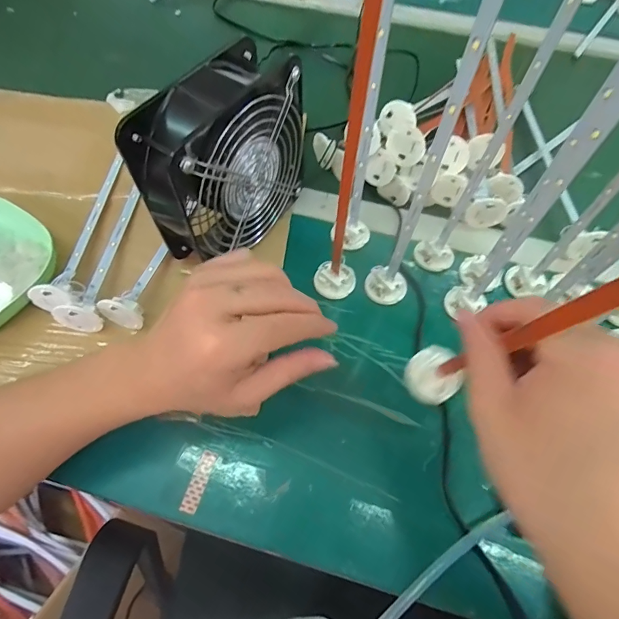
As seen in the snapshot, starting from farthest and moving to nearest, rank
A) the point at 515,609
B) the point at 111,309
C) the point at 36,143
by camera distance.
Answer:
the point at 36,143 > the point at 111,309 > the point at 515,609

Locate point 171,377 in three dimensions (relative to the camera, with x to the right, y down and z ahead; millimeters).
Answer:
(-80, 40, 231)

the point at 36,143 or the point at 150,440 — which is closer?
the point at 150,440

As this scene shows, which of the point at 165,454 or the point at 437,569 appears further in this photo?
the point at 165,454

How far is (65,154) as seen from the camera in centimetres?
50.6

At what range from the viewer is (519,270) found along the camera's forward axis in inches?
14.95

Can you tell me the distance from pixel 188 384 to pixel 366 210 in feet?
0.922

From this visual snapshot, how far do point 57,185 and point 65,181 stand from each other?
1.1 centimetres

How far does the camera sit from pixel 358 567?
0.279 meters

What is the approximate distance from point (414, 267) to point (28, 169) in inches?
18.77

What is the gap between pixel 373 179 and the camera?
0.423 meters

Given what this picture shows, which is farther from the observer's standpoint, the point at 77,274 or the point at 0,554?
the point at 0,554

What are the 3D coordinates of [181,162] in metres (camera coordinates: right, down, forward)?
(-0.081, -0.093, 0.253)

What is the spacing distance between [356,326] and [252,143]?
0.589 feet

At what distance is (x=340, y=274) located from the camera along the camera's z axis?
0.368m

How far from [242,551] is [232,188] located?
400 millimetres

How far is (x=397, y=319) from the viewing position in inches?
14.62

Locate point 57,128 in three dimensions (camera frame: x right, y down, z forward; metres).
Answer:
(-0.314, -0.226, 0.494)

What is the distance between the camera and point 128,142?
26.8cm

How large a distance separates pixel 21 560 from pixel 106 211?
0.917 m

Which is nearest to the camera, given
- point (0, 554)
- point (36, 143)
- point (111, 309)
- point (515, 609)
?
point (515, 609)

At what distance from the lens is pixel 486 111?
49.2 cm

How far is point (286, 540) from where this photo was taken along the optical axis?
288 mm
